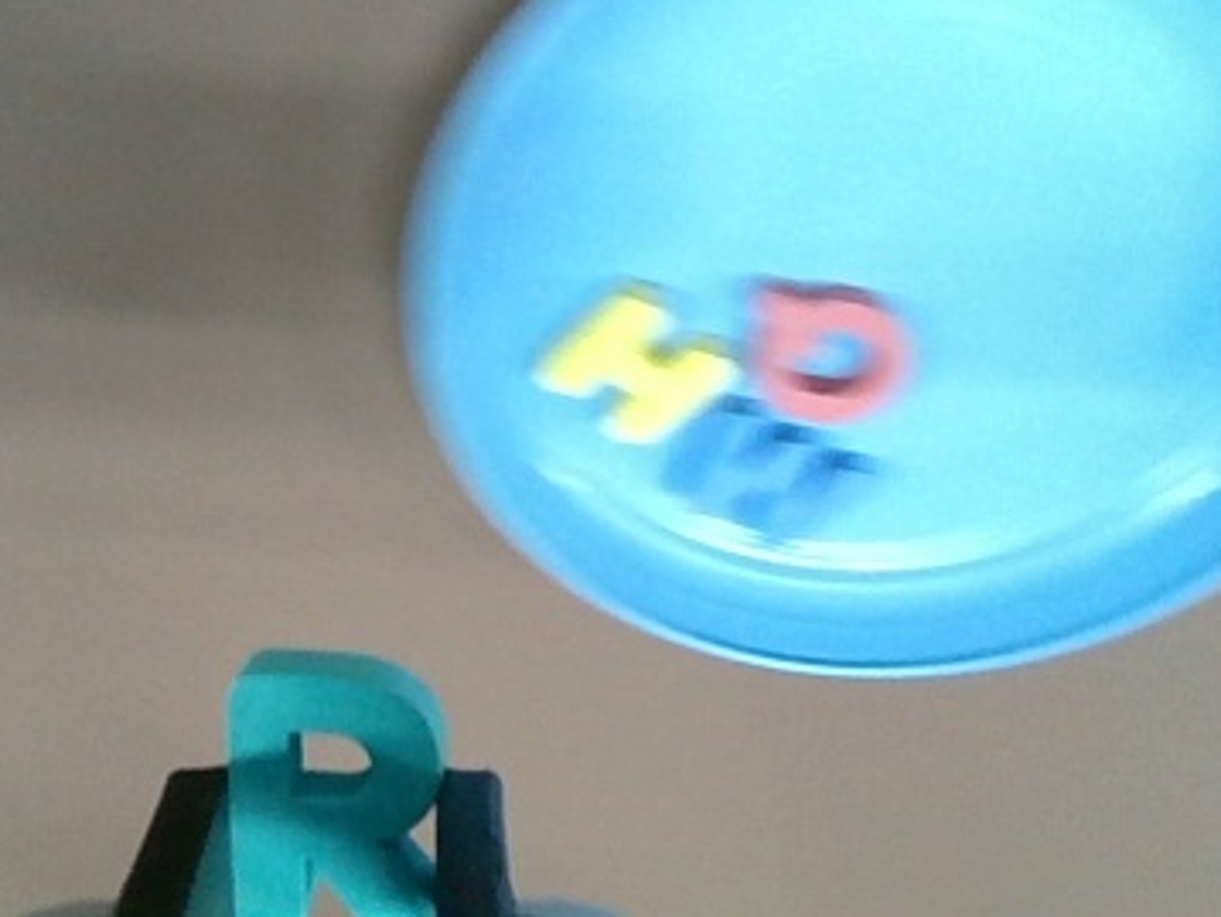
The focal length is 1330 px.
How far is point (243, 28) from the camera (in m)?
0.270
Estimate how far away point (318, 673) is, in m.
0.145
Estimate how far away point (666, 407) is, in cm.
29.5
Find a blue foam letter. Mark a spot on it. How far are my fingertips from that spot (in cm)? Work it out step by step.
Where the fingertips would meet: at (333, 833), depth ≈ 16.4 cm
Blue foam letter: at (312, 826), depth ≈ 15.0 cm
Forward = object depth - fingertip depth = 15.0 - 16.4 = -1.4 cm
Right of the fingertips ≈ -0.2 cm
Down from the fingertips ≈ -0.6 cm
Distance = √(forward² + right² + down²) = √((-1.4)² + (-0.2)² + (-0.6)²) = 1.5 cm
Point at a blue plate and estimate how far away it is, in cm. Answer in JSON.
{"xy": [946, 236], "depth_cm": 27.0}
